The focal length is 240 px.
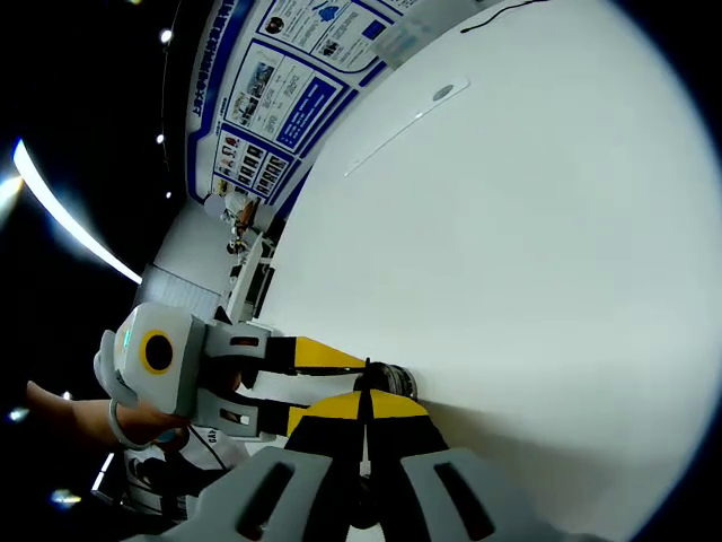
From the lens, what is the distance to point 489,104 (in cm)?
17.0

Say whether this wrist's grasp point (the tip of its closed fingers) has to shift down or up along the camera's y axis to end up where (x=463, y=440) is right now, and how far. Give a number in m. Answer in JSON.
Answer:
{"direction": "down", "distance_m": 0.020}

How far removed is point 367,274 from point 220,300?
4286 mm

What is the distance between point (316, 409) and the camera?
8.1cm

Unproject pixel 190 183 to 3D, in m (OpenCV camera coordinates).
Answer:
(-2.953, -1.620, 2.985)

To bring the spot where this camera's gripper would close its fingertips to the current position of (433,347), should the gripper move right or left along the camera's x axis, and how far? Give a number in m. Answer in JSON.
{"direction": "right", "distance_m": 0.038}

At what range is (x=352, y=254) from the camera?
0.28m

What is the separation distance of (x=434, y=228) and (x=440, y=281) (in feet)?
0.16

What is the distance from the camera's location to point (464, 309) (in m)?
0.13

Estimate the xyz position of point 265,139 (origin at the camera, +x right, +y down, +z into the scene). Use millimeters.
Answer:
(-1122, -1578, 2186)

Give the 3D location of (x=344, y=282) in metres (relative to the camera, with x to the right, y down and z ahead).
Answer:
(-0.023, 0.004, 0.266)

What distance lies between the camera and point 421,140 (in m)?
0.25

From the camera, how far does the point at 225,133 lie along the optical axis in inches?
81.82

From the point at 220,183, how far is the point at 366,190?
3718mm

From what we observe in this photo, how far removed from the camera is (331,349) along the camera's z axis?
141 millimetres

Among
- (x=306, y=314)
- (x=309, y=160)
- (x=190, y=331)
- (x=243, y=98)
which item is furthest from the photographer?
(x=309, y=160)

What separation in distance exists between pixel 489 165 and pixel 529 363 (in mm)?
143

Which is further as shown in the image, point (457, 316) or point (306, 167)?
point (306, 167)

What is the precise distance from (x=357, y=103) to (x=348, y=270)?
2.13 meters

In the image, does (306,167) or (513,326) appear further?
(306,167)

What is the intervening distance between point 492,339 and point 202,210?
4.84 meters

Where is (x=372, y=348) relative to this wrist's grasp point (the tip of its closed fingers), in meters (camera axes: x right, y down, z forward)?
(0.002, -0.008, 0.058)

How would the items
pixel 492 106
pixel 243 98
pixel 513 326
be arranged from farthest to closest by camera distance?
pixel 243 98, pixel 492 106, pixel 513 326

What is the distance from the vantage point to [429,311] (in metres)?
0.15

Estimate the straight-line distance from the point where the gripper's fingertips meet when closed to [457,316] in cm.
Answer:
6.4

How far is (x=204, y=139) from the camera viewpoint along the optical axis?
213.6 cm

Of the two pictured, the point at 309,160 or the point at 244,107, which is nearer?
the point at 244,107
